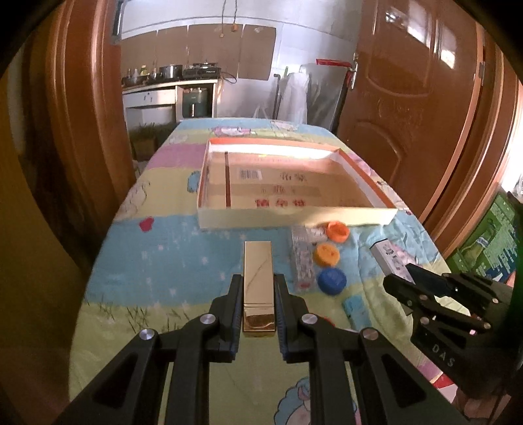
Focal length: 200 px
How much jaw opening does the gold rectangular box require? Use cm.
1.7
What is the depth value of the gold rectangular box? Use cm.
11.5
